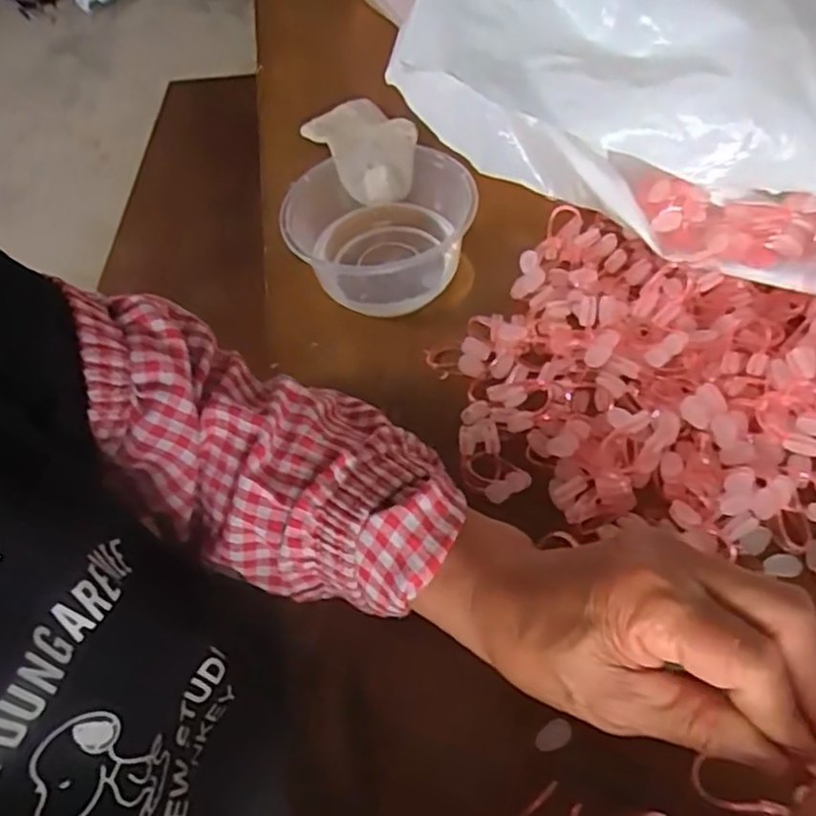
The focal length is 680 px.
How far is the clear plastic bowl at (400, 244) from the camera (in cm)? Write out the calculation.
Opposite edges: (278, 221), (473, 221)
Physical size ≈ 12.4 cm
Size in pixels = 473 − 278 = 195 px
Distance = focal length × physical size / size in pixels = 680 × 12.4 / 195 = 43.2 cm
